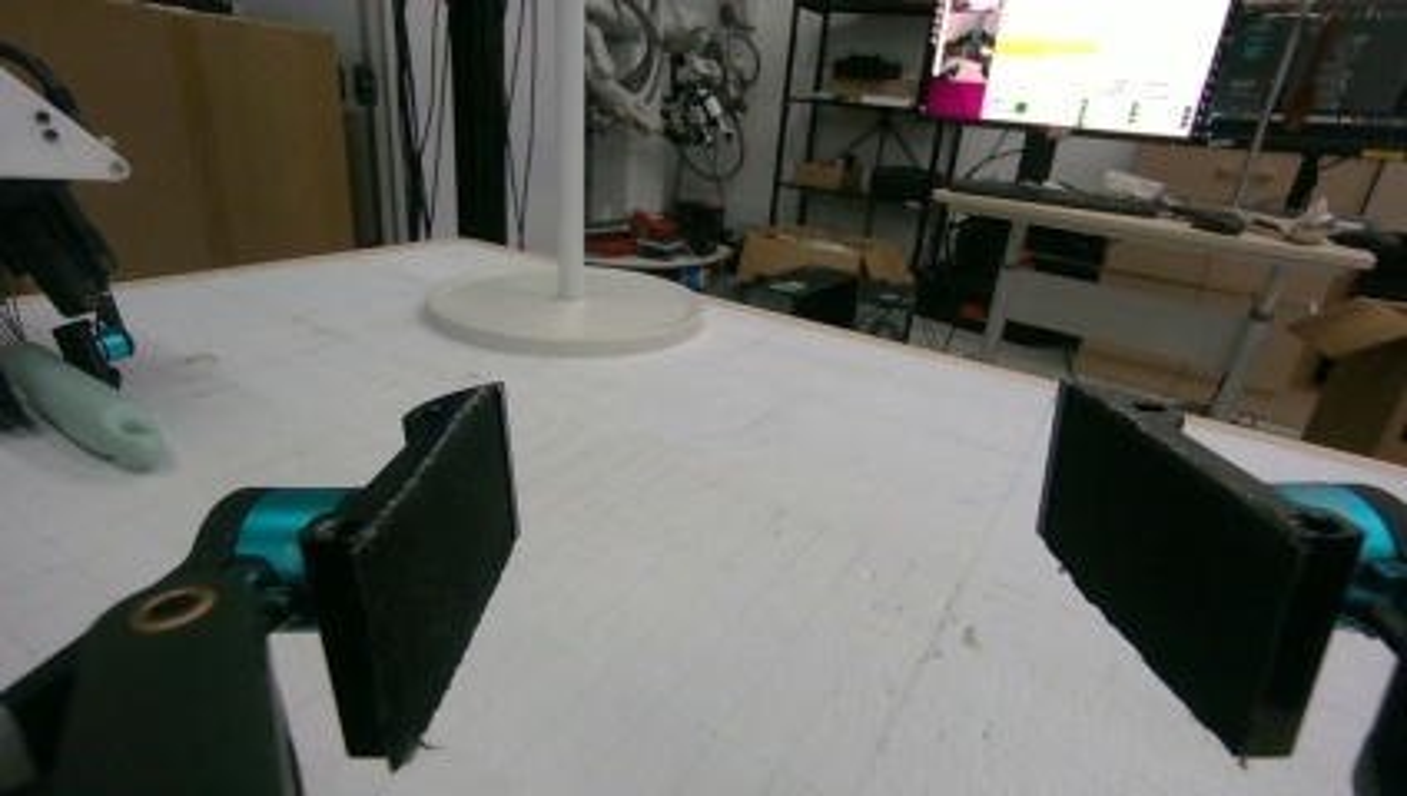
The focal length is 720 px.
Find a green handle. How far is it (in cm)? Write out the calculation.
Pixel: (84, 412)
Endpoints: (65, 435), (97, 380)
Size in pixels = sqrt((97 - 65)**2 + (435 - 380)**2) = 64 px
Actual size ~ 2.6 cm
Distance = focal length * actual size / size in pixels = 720 * 2.6 / 64 = 29.2 cm
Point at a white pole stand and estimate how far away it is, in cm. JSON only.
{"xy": [565, 306], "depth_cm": 54.0}
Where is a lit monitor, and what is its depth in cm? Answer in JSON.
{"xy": [1090, 58], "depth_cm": 159.8}
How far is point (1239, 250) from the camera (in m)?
1.31
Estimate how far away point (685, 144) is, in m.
3.33
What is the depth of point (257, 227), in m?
1.75
